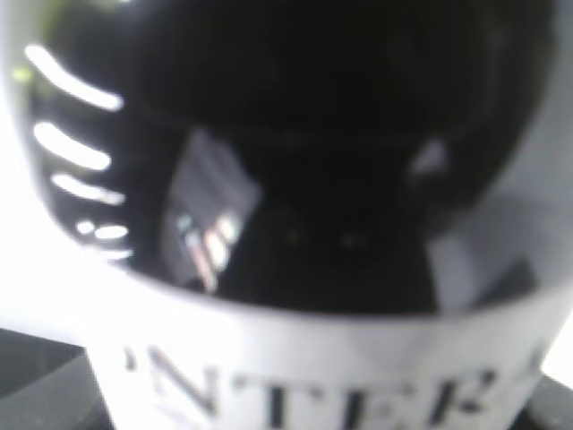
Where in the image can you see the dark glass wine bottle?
(296, 153)

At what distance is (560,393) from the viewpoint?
0.071 meters
